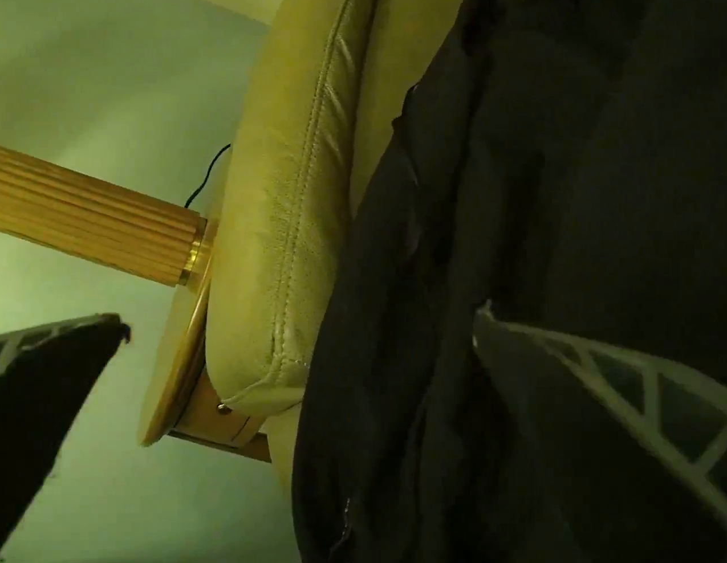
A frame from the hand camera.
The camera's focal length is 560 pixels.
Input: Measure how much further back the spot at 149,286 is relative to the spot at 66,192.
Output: 16.3 in
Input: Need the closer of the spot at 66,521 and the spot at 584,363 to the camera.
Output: The spot at 584,363
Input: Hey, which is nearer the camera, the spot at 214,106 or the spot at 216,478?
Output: The spot at 216,478
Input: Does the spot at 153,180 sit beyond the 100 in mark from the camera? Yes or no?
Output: No
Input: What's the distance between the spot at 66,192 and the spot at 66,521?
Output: 24.7 in
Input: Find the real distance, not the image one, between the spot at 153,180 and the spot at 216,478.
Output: 25.3 in
